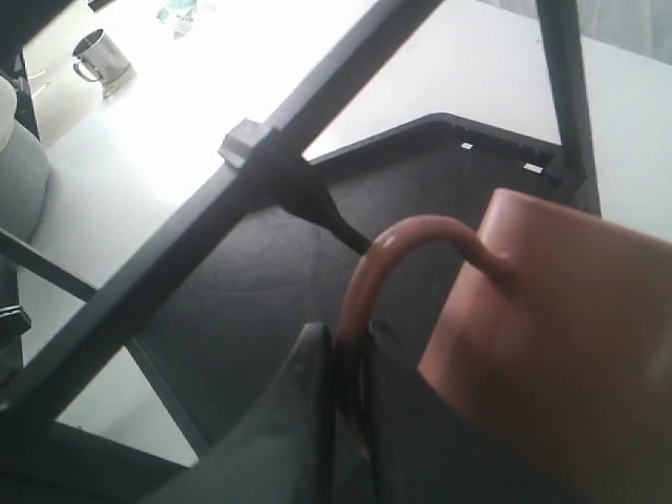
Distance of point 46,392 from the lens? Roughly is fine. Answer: 13 centimeters
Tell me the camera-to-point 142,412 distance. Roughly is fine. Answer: 54 centimeters
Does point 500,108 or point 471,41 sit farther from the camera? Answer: Point 471,41
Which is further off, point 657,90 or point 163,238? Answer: Point 657,90
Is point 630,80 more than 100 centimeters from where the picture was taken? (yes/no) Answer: No
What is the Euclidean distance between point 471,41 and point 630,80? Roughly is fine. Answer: 21 centimeters
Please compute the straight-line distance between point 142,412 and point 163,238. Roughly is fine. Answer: 48 centimeters
